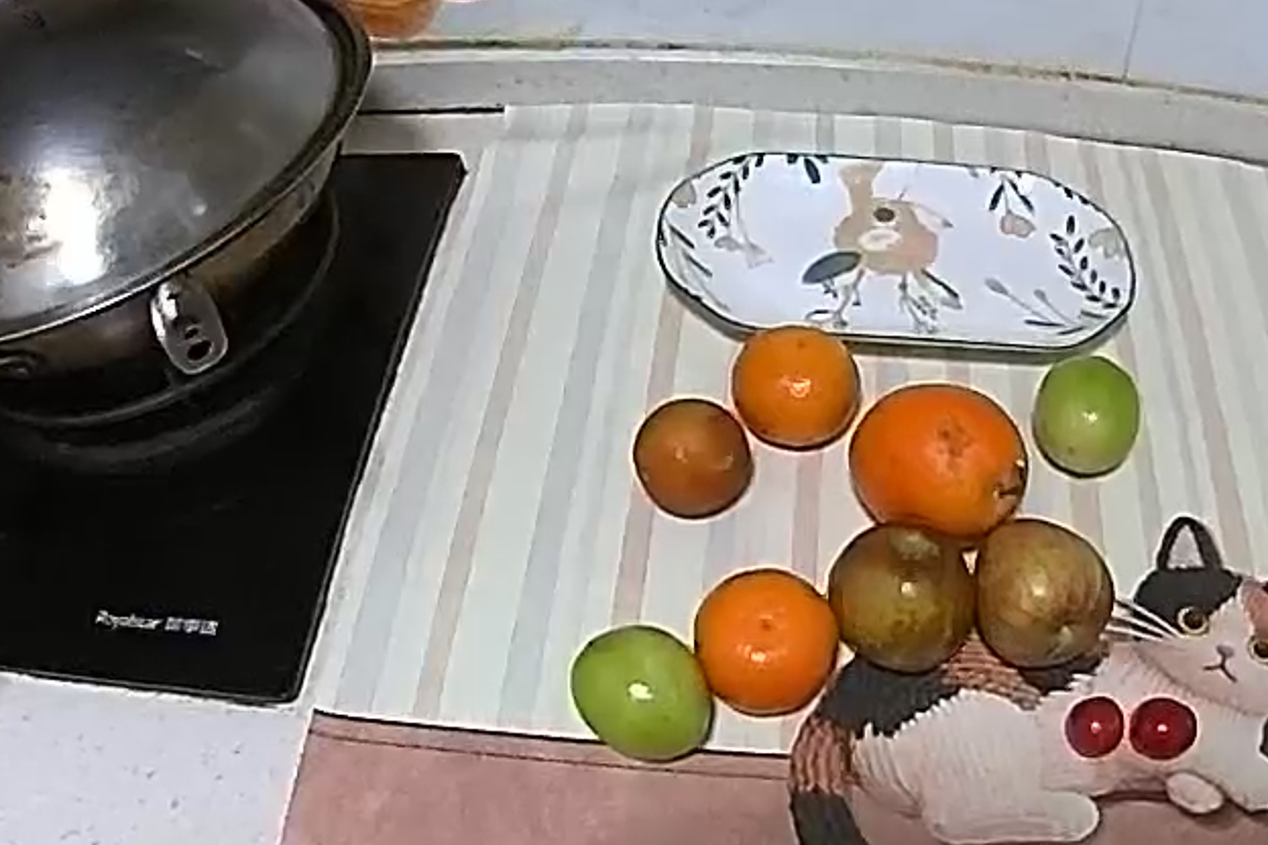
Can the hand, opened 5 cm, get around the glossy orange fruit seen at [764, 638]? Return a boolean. false
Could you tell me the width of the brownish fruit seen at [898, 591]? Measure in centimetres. Something like 6.4 cm.
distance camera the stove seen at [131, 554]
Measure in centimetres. 60.1 cm from the camera.
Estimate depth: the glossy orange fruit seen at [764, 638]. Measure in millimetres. The camera is 529 mm from the glossy orange fruit seen at [764, 638].
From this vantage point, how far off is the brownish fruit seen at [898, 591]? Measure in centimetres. It's about 53.2 cm away.
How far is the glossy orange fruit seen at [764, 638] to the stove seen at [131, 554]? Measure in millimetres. Straight line: 333 mm.
